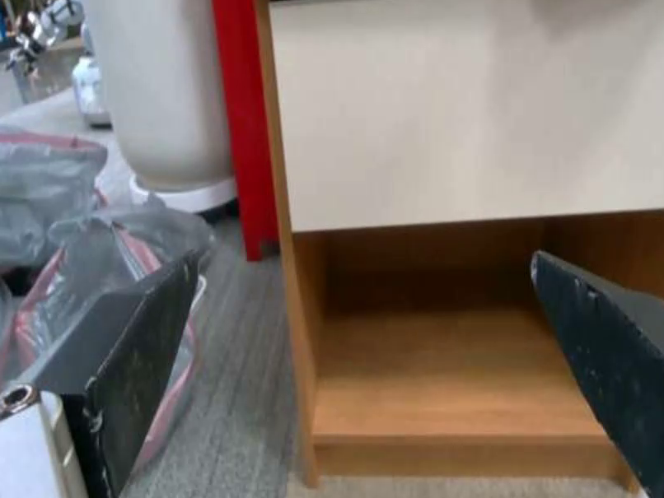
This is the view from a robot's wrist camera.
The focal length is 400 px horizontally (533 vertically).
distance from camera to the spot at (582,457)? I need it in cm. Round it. approximately 46 cm
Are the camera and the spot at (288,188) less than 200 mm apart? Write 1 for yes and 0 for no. 0
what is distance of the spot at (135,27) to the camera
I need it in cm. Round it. approximately 87 cm
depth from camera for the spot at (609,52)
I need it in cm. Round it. approximately 30 cm
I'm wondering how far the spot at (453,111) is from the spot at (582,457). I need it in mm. approximately 345 mm
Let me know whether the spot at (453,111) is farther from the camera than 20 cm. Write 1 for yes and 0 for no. 1
